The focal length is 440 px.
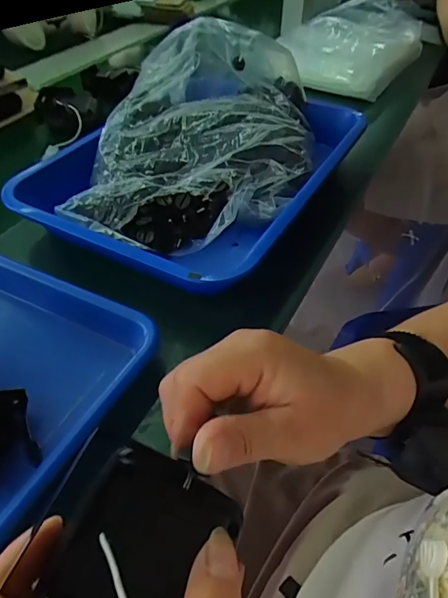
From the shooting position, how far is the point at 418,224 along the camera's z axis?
40.07 inches

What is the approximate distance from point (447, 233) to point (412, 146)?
0.228m

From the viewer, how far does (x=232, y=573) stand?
161 mm

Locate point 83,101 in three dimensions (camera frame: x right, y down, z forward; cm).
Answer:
(-19.5, -27.3, 61.0)

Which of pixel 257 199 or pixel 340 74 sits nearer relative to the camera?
pixel 257 199

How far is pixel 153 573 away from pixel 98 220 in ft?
1.048

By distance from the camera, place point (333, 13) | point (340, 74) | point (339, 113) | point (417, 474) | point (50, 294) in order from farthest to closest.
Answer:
point (333, 13) → point (340, 74) → point (339, 113) → point (50, 294) → point (417, 474)

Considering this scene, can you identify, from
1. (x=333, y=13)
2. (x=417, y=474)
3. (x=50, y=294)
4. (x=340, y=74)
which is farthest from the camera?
(x=333, y=13)

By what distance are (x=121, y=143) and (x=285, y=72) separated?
29.1 centimetres

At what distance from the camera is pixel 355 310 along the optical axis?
124.6 centimetres

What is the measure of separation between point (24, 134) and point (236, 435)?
60.6cm

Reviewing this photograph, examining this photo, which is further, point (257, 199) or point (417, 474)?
point (257, 199)

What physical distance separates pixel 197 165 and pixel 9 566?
1.289 feet

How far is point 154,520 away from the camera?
172 mm

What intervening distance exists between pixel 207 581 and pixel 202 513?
0.026 metres

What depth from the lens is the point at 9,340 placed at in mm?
356

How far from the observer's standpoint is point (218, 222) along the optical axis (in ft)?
1.392

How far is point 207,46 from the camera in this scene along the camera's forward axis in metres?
0.557

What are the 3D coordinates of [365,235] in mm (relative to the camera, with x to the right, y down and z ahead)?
(384, -172, 1195)

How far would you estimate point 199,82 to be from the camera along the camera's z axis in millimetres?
634

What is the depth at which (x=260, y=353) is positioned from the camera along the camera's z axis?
199 mm

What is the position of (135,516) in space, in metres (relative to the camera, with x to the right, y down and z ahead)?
(-0.035, 0.085, 0.172)
